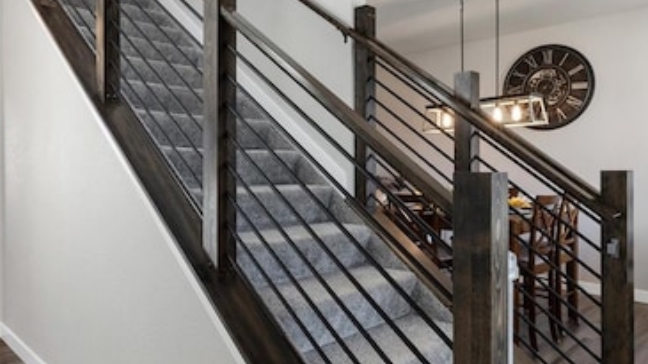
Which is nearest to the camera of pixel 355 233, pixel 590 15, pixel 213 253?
pixel 213 253

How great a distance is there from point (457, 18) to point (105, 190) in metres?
4.26

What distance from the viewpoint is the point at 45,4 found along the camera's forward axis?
2825mm

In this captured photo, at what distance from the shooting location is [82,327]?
2.34 m

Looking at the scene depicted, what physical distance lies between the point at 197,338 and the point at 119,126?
0.93m

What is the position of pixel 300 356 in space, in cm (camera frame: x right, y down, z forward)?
(-7, 49, 151)

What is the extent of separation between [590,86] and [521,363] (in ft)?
13.2

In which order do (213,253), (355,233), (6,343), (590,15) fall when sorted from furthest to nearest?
(590,15), (6,343), (355,233), (213,253)

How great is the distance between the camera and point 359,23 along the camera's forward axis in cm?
273

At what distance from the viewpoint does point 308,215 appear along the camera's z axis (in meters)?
2.54

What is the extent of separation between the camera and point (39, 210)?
107 inches

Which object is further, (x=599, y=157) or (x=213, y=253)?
(x=599, y=157)

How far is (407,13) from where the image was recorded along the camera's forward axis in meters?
5.24

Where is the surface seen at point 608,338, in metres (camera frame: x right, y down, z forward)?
(0.90, 0.50, 1.75)

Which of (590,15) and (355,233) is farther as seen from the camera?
(590,15)

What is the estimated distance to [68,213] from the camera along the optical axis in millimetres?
2424

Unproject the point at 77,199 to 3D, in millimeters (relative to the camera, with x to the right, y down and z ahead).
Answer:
(-1107, 80, 2339)

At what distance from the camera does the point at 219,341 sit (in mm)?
1551

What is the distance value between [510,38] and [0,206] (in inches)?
198

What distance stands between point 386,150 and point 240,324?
689mm

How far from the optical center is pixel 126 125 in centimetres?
209

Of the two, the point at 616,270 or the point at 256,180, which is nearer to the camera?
the point at 616,270

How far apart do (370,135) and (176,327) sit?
0.94 m
